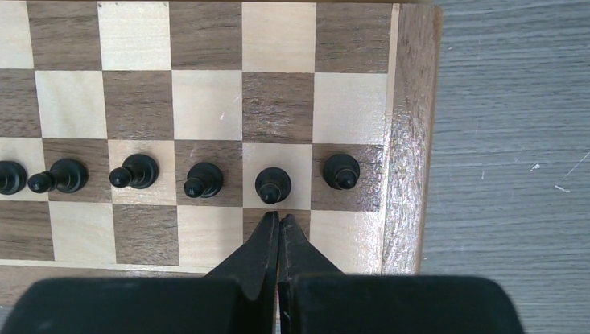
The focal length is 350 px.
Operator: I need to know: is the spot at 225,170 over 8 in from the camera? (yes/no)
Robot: no
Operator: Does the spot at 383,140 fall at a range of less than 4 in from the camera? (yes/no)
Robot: no
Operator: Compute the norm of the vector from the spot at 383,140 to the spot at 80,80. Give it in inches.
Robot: 5.3 in
